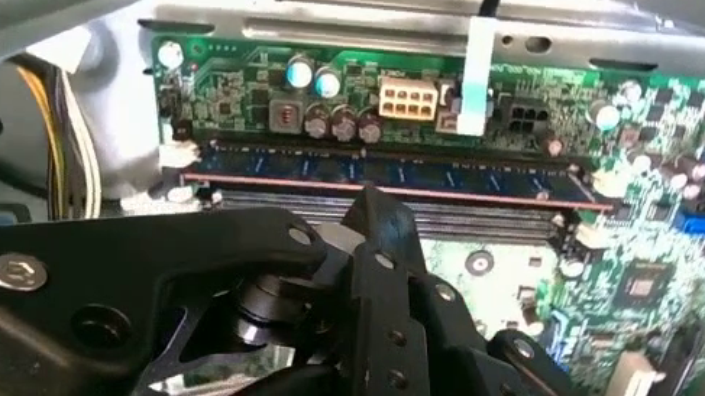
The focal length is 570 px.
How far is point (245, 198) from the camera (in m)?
0.209
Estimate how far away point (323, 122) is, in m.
0.189
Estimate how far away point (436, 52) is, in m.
0.197
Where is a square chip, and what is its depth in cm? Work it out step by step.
Position in the image: (644, 281)
Endpoints: (620, 283), (669, 283)
Apparent size = 669 − 620 = 49 px
Real size ≈ 2.2 cm
Distance = focal length × real size ÷ apparent size = 570 × 2.2 ÷ 49 = 25.6 cm
